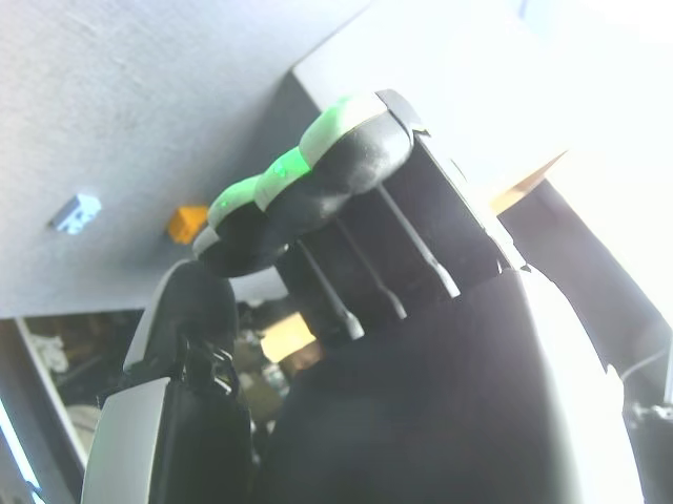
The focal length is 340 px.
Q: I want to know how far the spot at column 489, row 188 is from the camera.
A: 8.7 in
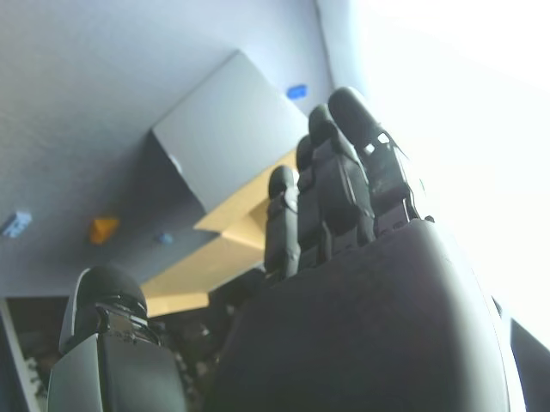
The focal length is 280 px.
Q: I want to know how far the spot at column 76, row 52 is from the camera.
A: 9.4 in
